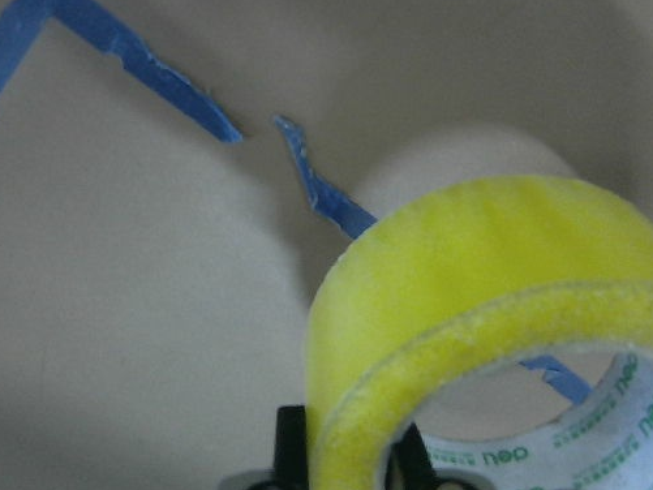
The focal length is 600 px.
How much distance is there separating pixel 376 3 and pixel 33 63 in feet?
0.299

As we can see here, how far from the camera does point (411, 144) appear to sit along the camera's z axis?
0.581 feet

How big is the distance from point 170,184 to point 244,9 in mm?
55

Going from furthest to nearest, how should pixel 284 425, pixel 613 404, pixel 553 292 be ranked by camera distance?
pixel 613 404, pixel 284 425, pixel 553 292

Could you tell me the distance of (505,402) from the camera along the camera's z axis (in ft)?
0.782

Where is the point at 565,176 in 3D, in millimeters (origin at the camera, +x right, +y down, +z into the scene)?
(73, -21, 188)

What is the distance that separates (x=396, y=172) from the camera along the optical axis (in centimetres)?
18.2

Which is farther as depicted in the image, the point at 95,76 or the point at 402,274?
the point at 95,76

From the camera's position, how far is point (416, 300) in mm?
124

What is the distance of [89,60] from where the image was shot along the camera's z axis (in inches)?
6.10

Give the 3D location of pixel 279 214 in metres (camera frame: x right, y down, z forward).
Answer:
(-0.014, -0.009, 0.185)

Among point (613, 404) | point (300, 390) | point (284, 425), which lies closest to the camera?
point (284, 425)

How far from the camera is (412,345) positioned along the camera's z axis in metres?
0.118

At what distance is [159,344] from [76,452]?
0.210ft

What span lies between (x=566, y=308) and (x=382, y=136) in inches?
3.13

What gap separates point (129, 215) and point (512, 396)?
0.158m

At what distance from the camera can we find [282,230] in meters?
0.188

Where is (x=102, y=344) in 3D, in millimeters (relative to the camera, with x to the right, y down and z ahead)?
(-77, 34, 205)

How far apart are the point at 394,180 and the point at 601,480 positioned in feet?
0.319

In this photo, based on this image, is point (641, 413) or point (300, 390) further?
point (300, 390)

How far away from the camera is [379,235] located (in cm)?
14.8

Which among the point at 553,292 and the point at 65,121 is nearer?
the point at 553,292

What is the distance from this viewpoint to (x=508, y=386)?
0.234 m
